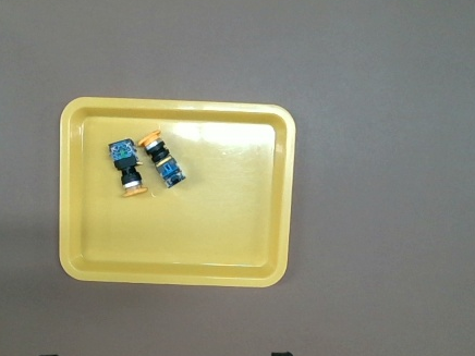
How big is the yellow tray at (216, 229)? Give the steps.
True size: about 33.1 cm
Edge pixels: (60, 187), (291, 196)
Apparent size = sqrt((291 - 60)^2 + (196 - 187)^2) = 231 px
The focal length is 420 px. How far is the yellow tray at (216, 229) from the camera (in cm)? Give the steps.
Depth = focal length * true size / apparent size = 420 * 33.1 / 231 = 60.2 cm
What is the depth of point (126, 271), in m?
0.624
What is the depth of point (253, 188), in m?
0.631
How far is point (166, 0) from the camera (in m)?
0.601
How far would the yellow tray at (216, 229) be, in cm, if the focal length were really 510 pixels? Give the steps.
Depth = focal length * true size / apparent size = 510 * 33.1 / 231 = 73.1 cm
